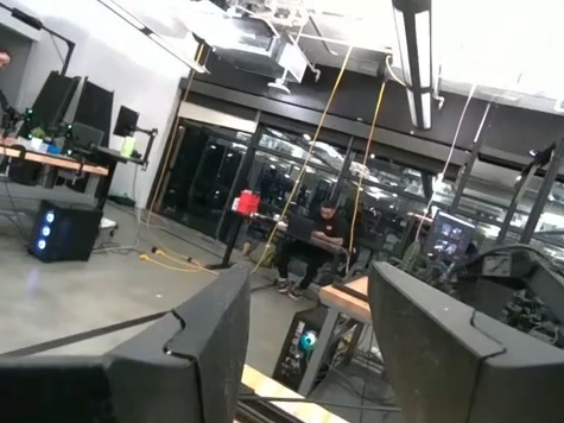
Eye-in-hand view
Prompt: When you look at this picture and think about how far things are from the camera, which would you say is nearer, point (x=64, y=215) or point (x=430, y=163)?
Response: Point (x=64, y=215).

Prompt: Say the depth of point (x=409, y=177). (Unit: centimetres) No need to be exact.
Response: 455cm.

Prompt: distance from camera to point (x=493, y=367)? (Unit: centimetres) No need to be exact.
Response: 6cm.

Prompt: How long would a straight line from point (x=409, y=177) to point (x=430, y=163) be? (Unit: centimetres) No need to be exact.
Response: 29cm.

